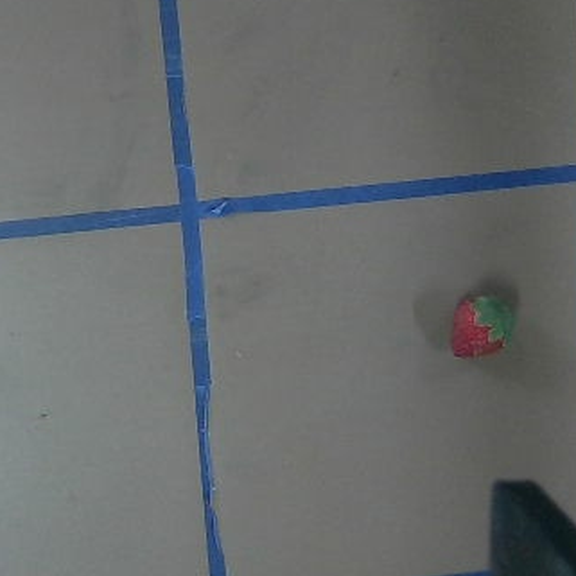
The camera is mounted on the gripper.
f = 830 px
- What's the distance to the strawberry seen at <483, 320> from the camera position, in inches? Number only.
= 17.9
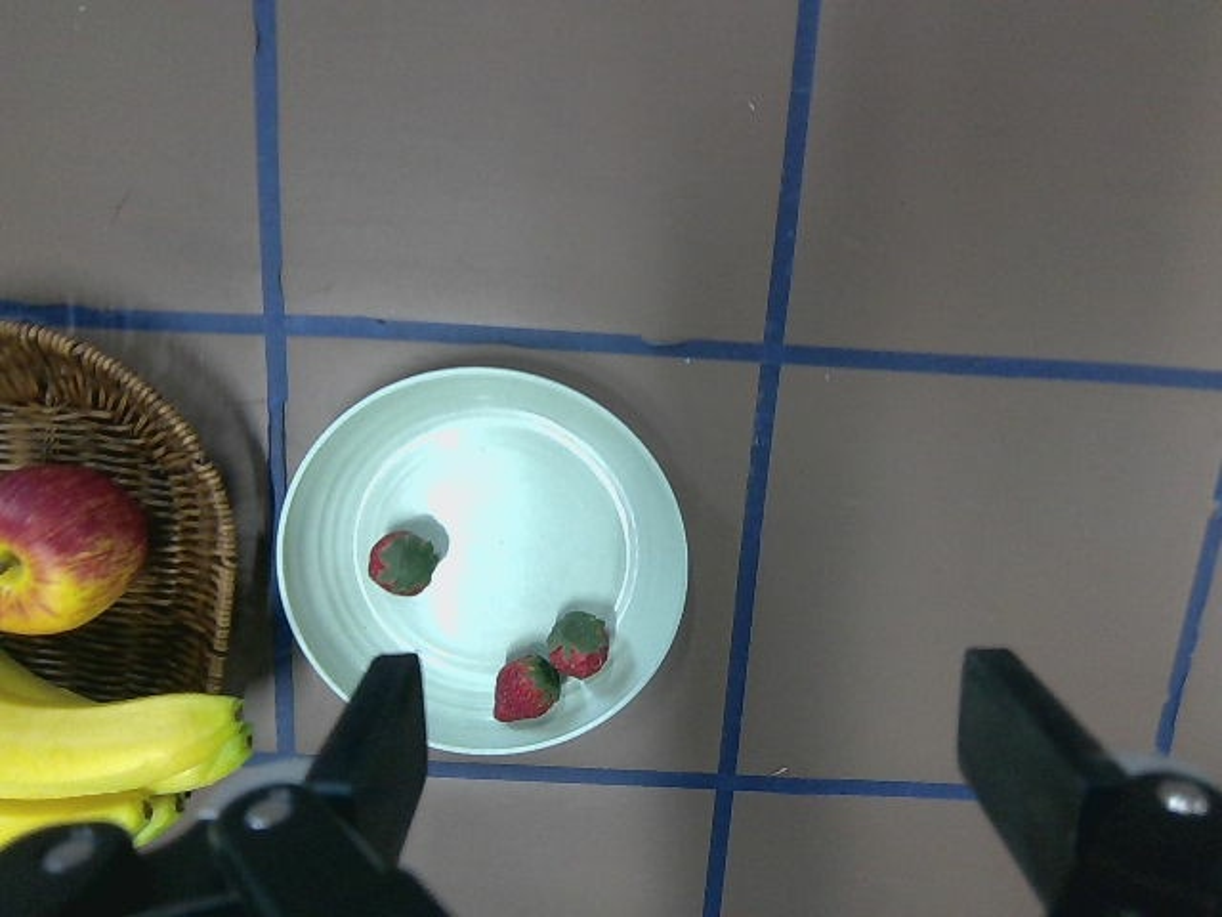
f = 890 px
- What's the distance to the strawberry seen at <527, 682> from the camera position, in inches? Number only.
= 17.3
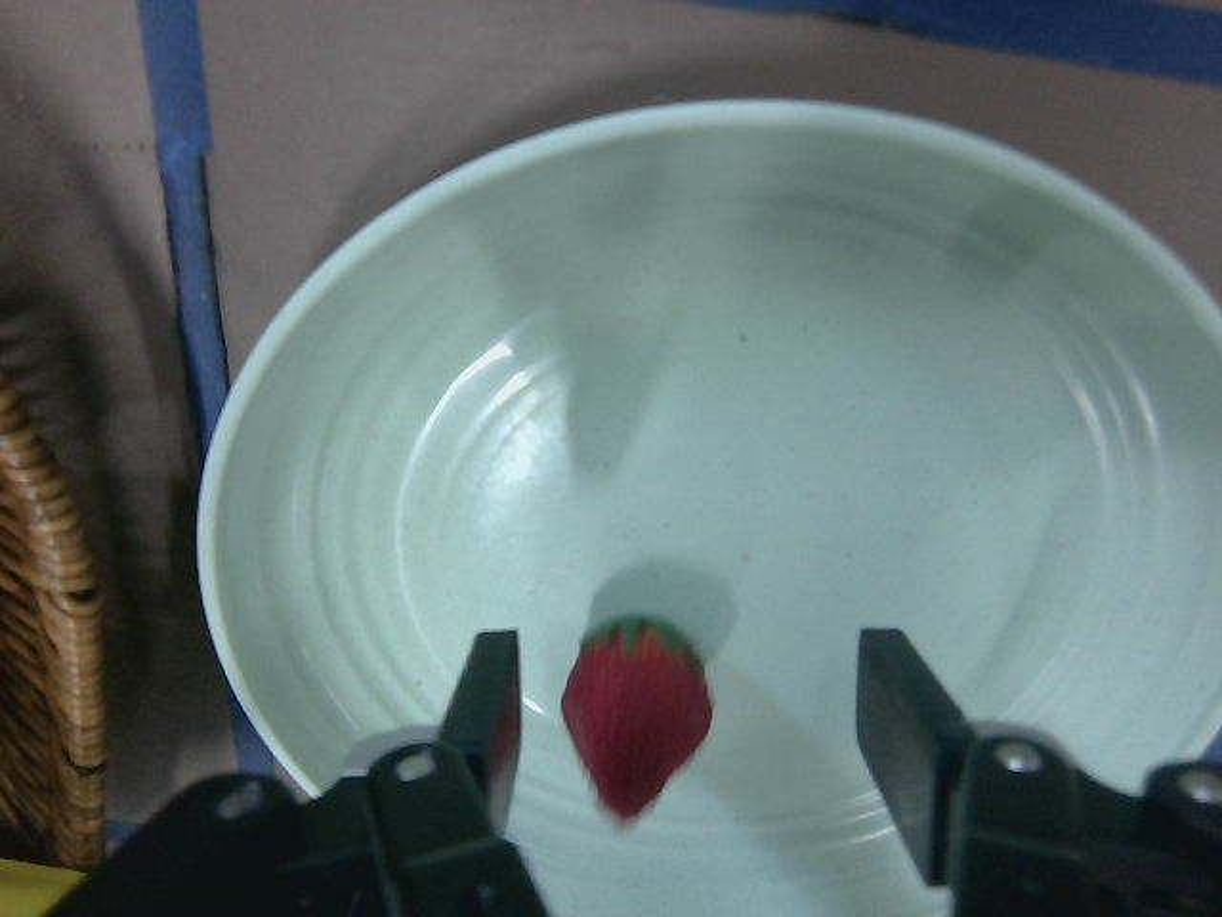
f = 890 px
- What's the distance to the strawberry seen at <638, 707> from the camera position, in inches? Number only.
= 7.3
